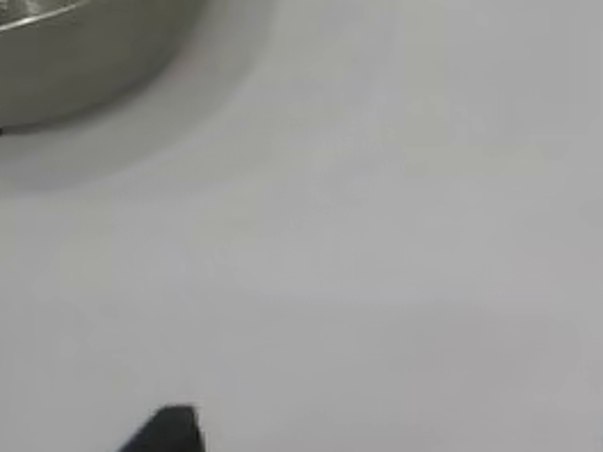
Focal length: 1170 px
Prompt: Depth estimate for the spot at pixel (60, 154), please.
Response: About 46.9 cm.

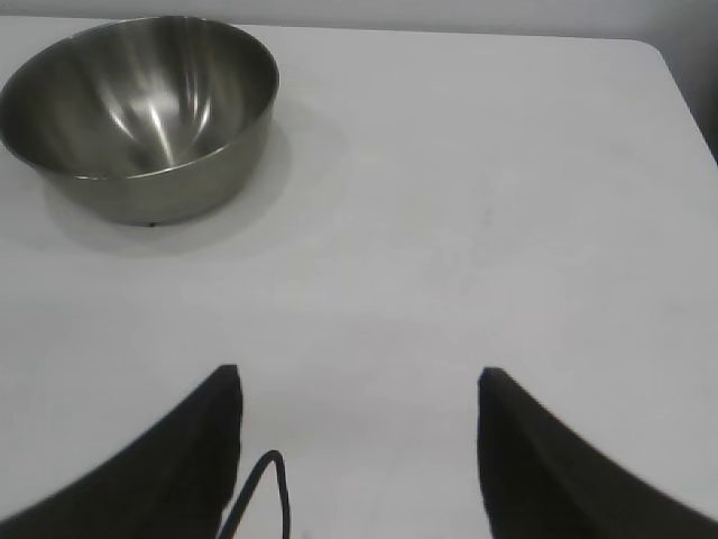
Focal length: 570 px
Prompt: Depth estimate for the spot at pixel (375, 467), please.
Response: About 33.6 cm.

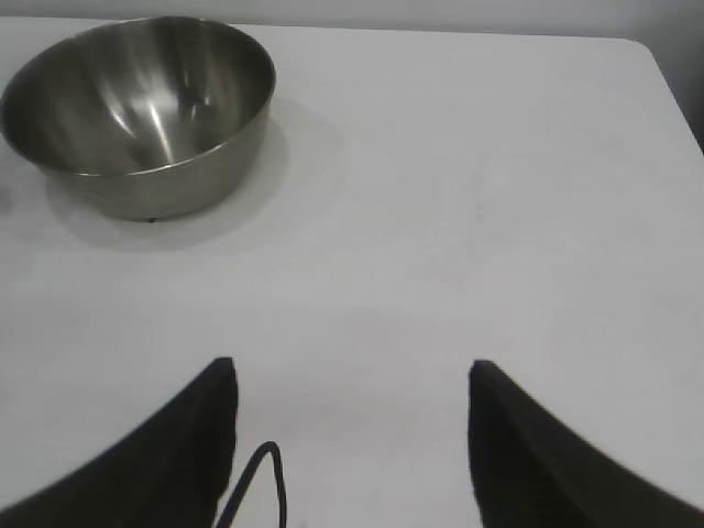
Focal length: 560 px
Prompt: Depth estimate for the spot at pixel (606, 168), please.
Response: About 50.2 cm.

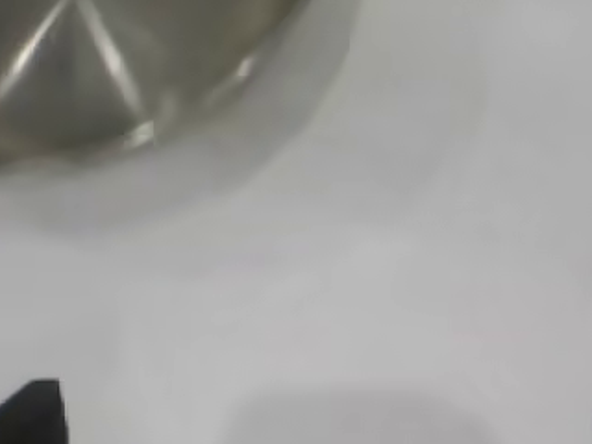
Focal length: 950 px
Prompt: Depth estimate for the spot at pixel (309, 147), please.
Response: About 35.9 cm.

